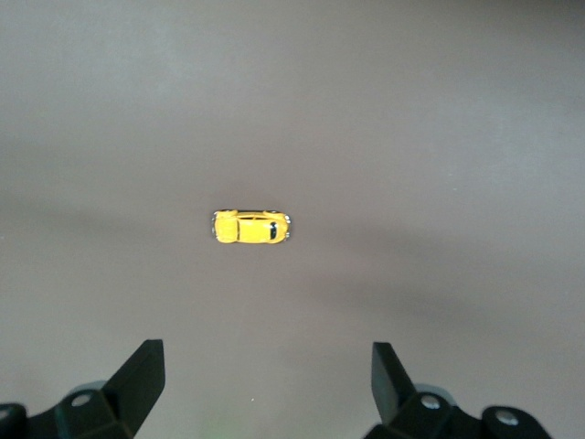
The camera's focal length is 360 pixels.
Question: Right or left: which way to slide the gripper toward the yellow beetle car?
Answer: left

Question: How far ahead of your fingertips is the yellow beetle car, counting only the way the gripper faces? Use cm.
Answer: About 34.3 cm, forward only.

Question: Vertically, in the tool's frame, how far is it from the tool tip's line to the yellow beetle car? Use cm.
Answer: Go 1.3 cm up.

